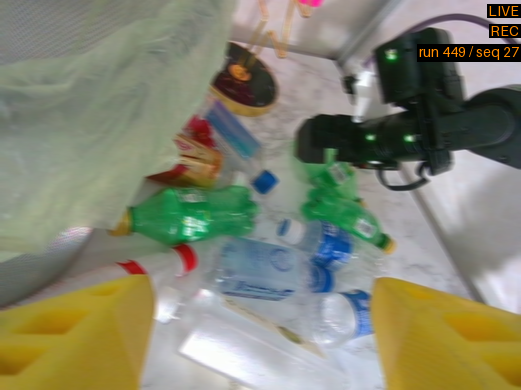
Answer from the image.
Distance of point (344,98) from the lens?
roughly 730 mm
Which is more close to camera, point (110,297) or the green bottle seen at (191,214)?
point (110,297)
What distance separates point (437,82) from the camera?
roughly 291 mm
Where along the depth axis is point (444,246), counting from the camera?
roughly 690 mm
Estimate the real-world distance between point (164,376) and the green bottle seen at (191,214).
roughly 154 mm
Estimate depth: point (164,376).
roughly 295 mm
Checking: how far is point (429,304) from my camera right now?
roughly 73 mm
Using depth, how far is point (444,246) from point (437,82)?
roughly 515 mm
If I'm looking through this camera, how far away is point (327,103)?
roughly 682 mm
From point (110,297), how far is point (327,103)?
roughly 669 mm
